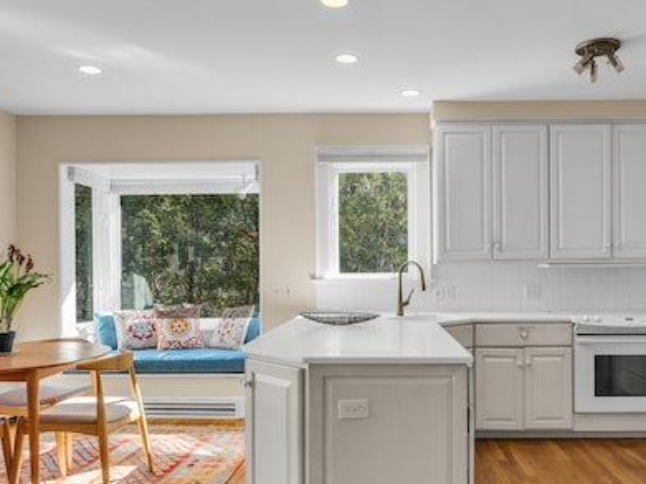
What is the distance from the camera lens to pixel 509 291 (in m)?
4.81

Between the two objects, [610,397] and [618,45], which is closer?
[618,45]

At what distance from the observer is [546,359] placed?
4.13 metres

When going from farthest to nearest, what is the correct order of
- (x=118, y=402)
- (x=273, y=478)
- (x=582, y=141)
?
(x=582, y=141) → (x=118, y=402) → (x=273, y=478)

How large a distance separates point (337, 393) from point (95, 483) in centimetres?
192

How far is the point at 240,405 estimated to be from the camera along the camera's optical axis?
487 cm

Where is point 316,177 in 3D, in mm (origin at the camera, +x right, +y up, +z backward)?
(-42, 503, -5032)

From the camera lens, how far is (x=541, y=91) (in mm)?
4357

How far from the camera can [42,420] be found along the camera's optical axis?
3210 millimetres

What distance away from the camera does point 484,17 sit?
3.13 m

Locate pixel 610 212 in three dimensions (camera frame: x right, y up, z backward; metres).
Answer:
(2.09, 0.22, -4.43)

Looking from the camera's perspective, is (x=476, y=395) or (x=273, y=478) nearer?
(x=273, y=478)

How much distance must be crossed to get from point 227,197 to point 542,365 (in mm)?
3373

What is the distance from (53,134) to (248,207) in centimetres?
173

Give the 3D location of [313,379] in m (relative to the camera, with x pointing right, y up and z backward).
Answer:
(-0.03, -0.51, -2.34)

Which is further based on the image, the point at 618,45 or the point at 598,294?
the point at 598,294

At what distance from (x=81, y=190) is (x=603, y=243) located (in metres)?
4.35

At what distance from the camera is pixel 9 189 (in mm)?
5223

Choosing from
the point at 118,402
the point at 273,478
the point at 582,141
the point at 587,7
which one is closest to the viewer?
the point at 273,478

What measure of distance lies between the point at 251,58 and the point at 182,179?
102 inches

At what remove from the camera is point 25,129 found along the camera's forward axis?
532 cm

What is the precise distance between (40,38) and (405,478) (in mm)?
2966

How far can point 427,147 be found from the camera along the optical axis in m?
4.93
